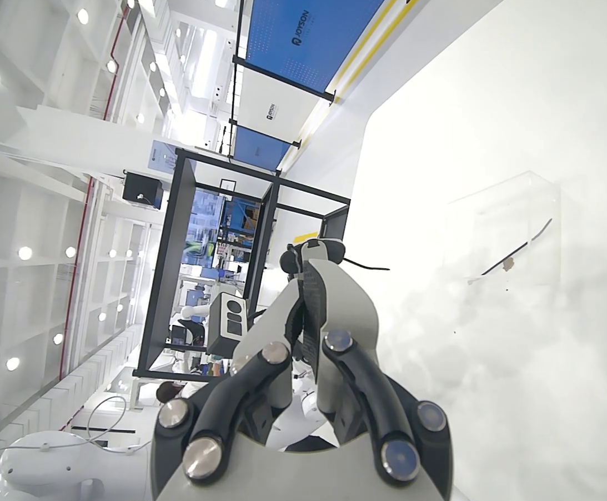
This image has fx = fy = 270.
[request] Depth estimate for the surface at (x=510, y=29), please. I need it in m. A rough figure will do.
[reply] 0.3
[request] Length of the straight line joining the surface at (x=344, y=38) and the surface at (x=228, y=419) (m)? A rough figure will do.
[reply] 3.3
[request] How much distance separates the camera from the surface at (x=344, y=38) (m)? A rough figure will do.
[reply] 2.5
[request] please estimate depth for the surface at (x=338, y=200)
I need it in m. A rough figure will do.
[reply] 1.1
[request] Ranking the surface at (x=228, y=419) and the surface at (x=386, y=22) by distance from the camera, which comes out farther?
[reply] surface at (x=386, y=22)
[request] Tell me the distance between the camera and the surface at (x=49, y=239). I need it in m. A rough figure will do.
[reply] 3.3
